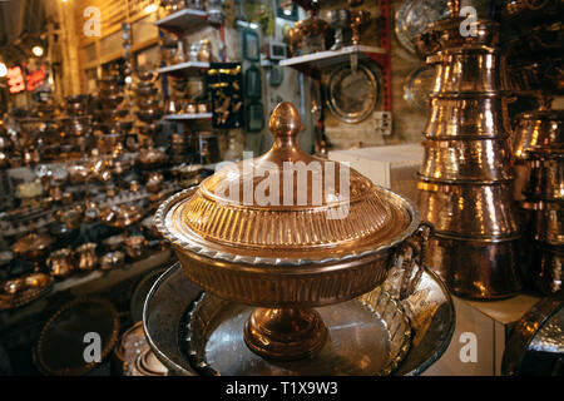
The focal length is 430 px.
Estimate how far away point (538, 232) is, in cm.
71.6
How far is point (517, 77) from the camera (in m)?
0.917
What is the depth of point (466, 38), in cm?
74.0
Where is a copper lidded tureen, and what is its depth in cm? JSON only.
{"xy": [286, 238], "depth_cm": 48.7}
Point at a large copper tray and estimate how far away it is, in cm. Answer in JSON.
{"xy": [414, 308], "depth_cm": 63.4}
